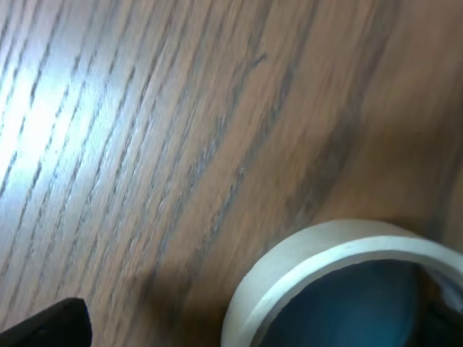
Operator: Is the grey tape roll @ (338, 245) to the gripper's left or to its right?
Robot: right
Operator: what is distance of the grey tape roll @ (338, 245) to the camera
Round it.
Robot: around 4 inches
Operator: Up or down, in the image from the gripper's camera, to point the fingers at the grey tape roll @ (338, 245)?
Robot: up
